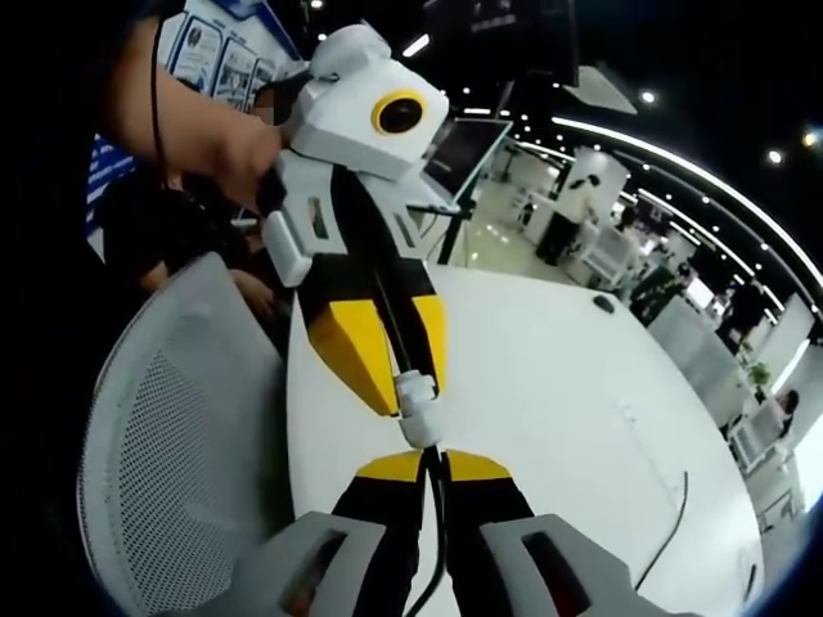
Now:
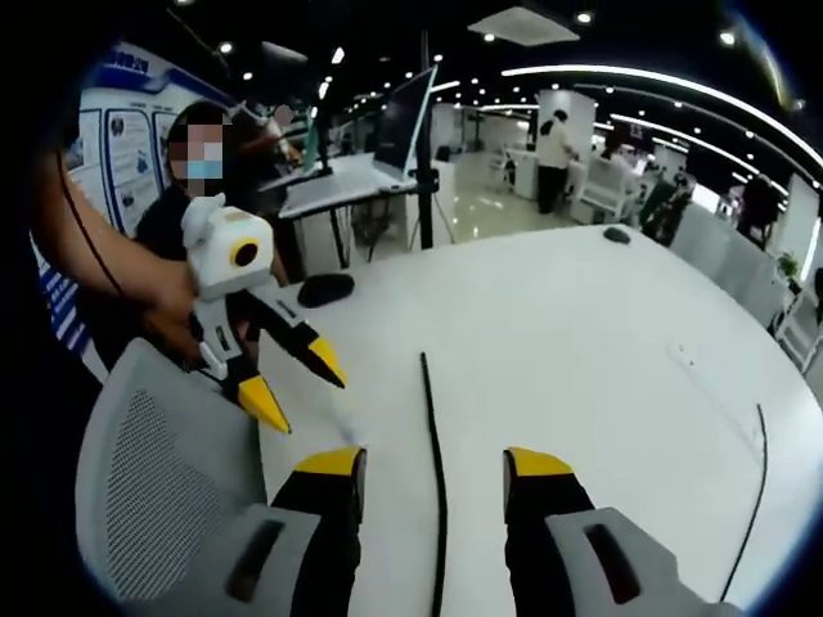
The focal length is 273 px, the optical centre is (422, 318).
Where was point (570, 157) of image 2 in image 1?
[587, 217]
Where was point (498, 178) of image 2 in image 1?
[513, 215]
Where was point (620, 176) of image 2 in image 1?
[626, 250]
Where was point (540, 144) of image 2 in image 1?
[563, 196]
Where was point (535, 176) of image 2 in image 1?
[548, 225]
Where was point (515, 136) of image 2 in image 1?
[542, 180]
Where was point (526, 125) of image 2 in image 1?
[556, 173]
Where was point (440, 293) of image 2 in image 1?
[453, 306]
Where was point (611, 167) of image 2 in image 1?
[621, 239]
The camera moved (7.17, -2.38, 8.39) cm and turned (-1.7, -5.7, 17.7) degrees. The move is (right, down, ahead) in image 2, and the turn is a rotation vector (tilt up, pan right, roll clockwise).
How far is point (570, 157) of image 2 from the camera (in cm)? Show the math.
Match in image 1: (587, 217)
Lens distortion: too large to triangulate
Estimated depth ≈ 260.0 cm
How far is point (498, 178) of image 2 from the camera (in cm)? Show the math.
Match in image 1: (513, 215)
Lens distortion: too large to triangulate
Estimated depth ≈ 412.4 cm
